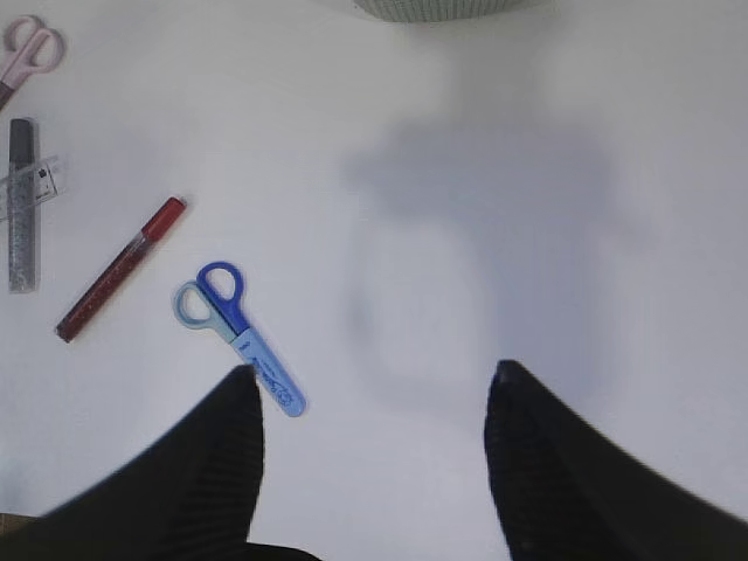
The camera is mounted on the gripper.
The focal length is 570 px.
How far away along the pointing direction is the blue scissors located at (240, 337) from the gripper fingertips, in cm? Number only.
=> 24.1
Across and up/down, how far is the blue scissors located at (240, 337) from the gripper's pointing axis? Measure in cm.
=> left: 8.6 and down: 14.0
